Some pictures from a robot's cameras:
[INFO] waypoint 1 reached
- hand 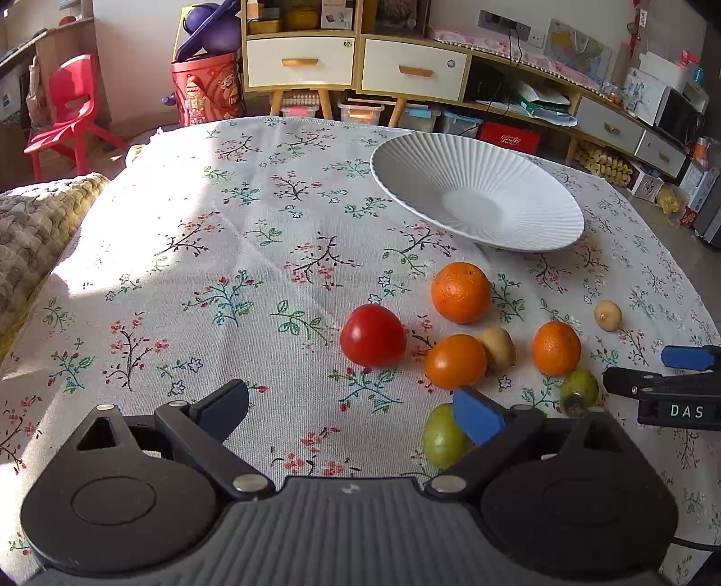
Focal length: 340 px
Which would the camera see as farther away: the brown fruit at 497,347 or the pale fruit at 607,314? The pale fruit is further away.
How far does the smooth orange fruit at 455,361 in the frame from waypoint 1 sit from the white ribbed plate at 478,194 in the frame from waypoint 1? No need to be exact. approx 9 inches
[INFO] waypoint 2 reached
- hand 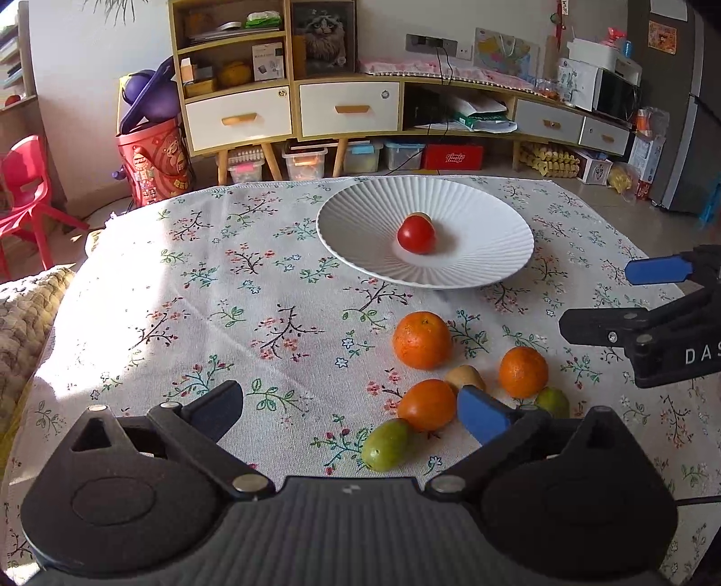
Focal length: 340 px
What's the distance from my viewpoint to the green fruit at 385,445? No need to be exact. It's roughly 7 inches from the lens.
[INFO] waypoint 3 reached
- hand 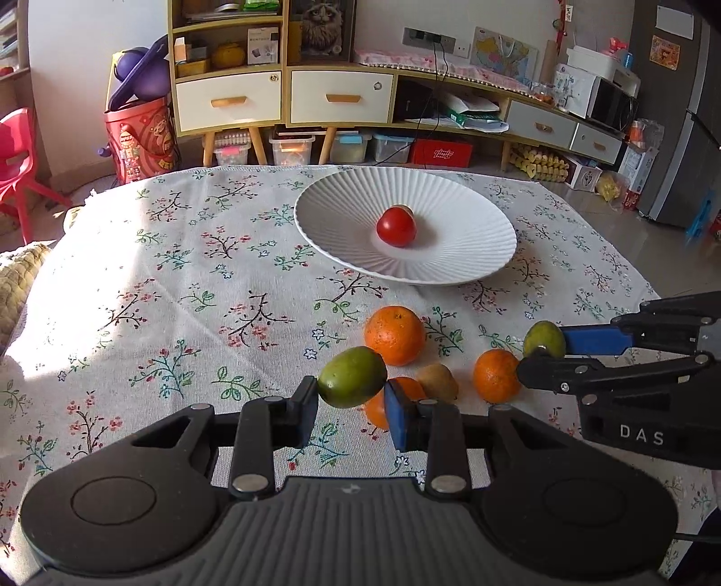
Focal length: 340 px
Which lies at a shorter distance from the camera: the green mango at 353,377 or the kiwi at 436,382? The green mango is closer.
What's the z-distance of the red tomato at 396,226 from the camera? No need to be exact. 12 inches from the camera.
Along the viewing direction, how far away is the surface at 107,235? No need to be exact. Estimated at 12 inches.
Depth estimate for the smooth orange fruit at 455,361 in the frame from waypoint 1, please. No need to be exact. The depth is 7 inches.
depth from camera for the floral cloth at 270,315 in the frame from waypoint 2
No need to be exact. That's 11 inches.
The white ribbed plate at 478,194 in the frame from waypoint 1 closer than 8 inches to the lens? no
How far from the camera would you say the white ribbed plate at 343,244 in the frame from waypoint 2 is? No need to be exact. Close to 12 inches.
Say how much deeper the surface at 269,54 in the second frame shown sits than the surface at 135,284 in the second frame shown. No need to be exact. by 25 inches
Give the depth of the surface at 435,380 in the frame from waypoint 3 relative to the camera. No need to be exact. Maybe 8 inches.
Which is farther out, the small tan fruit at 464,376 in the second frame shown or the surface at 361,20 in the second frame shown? The surface at 361,20 in the second frame shown sits farther back.
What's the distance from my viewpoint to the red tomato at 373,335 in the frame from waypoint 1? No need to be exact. Maybe 7 inches.
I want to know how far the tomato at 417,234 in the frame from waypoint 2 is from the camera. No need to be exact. I'd say 12 inches.
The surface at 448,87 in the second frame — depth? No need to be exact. The depth is 46 inches.
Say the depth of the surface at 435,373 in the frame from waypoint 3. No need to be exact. It's 8 inches away.
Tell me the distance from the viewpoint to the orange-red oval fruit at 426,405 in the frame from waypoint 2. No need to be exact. Around 7 inches.
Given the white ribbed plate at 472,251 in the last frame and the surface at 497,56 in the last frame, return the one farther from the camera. The surface at 497,56 in the last frame is the farther one.
